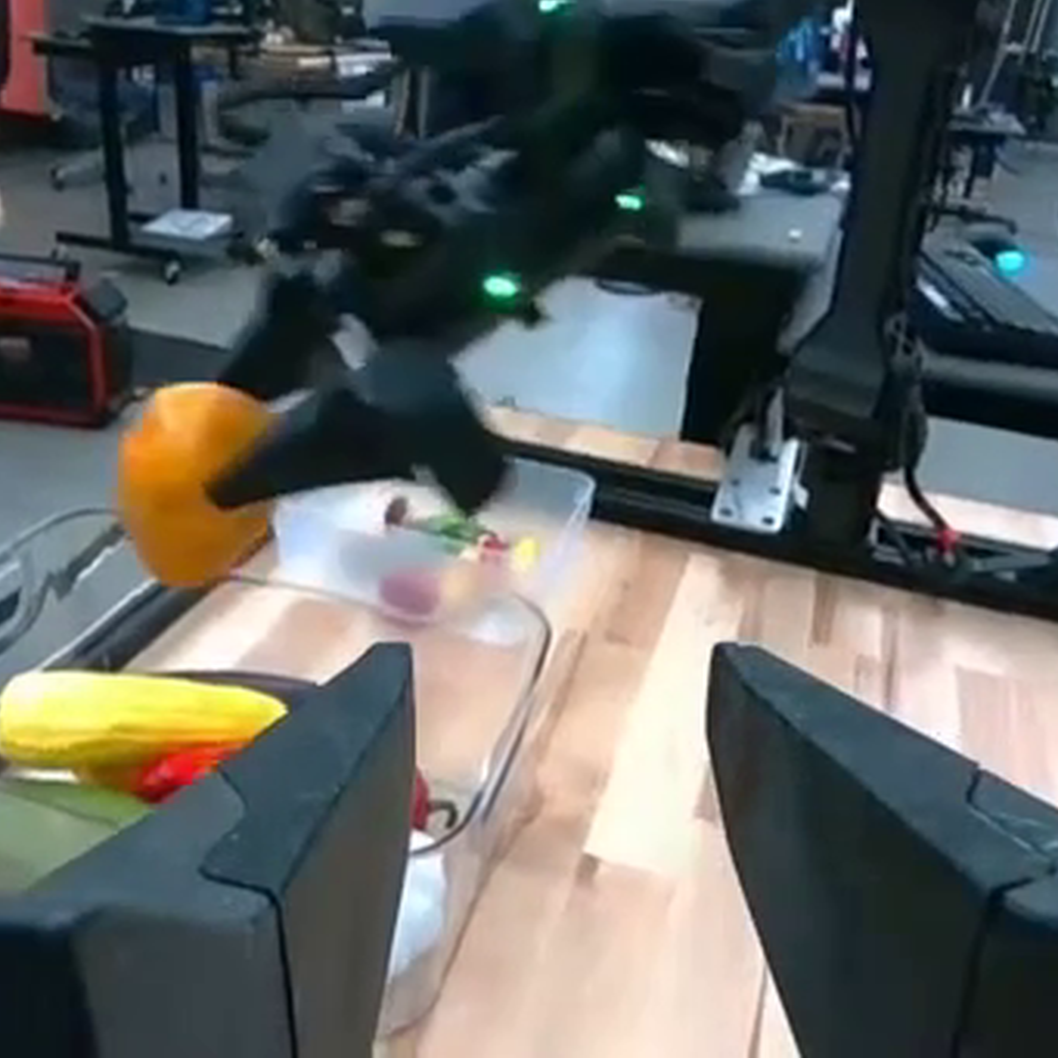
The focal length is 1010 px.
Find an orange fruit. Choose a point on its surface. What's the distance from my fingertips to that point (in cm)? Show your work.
Where the fingertips would meet: pixel (567, 685), depth ≈ 11.0 cm
Orange fruit: pixel (206, 420), depth ≈ 39.7 cm
Ahead = object depth - fingertip depth = 39.7 - 11.0 = 28.7 cm
Right of the fingertips ≈ -11.6 cm
Down from the fingertips ≈ -5.4 cm
Total distance = sqrt(ahead^2 + right^2 + down^2) = sqrt(28.7^2 + (-11.6)^2 + (-5.4)^2) = 31.4 cm
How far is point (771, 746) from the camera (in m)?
0.087
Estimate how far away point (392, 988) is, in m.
0.393
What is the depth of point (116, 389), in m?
3.000
